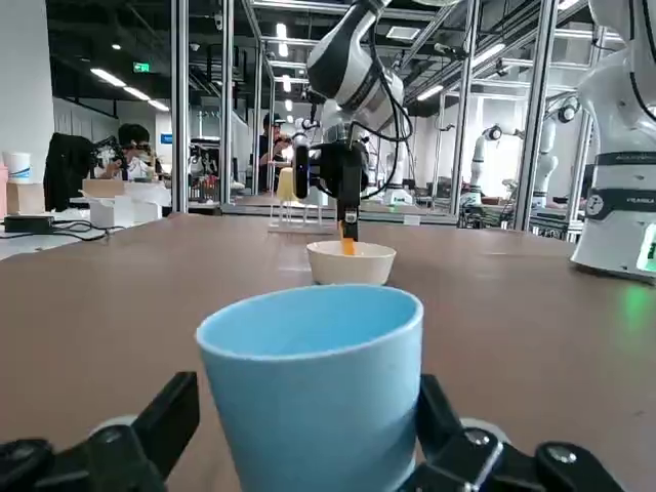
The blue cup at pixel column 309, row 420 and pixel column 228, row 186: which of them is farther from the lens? My answer is pixel column 228, row 186.
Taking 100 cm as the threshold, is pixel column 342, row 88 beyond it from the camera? no
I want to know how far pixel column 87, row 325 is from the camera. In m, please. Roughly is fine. Approximately 0.34 m.
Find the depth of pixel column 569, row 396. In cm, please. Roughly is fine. Pixel column 569, row 396 sits about 27 cm away.
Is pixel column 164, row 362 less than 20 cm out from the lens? no
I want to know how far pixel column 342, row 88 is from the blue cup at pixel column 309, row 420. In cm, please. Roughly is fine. Somewhere around 59 cm.
